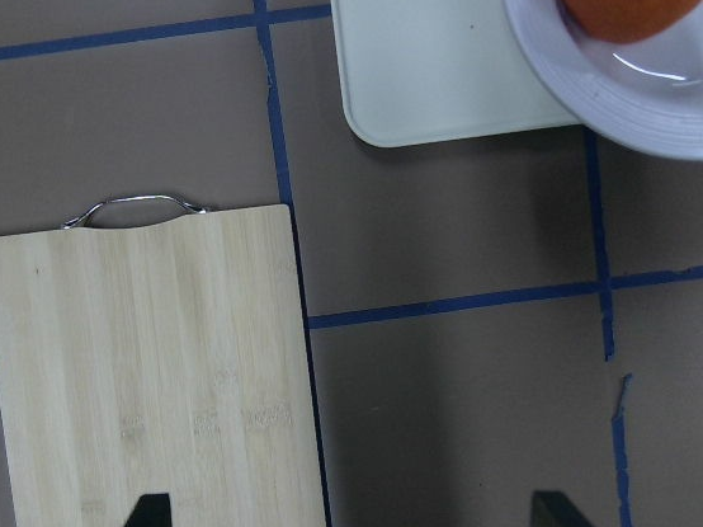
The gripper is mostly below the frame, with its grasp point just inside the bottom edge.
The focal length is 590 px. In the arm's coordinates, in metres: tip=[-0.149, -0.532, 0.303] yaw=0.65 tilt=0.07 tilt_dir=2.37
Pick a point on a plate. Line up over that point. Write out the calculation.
Plate: at (636, 92)
Spot straight below the gripper: (320, 352)
Error right in the picture ≈ 0.206 m
Error up in the picture ≈ 0.180 m
Picture right, in the arm's axes = (cos(yaw), sin(yaw)) = (cos(0.65), sin(0.65)) = (0.796, 0.605)
Picture up, in the arm's axes = (-sin(yaw), cos(yaw)) = (-0.605, 0.796)
Move = error right · picture right + error up · picture up = 0.206 · (0.796, 0.605) + 0.180 · (-0.605, 0.796) = (0.055, 0.268) m
New position = tip + move = (-0.149, -0.532) + (0.055, 0.268) = (-0.094, -0.264) m
Length of the move = √(0.055² + 0.268²) = 0.274 m
Lined up already (within 0.02 m)? 0.274 ≥ 0.02, so no
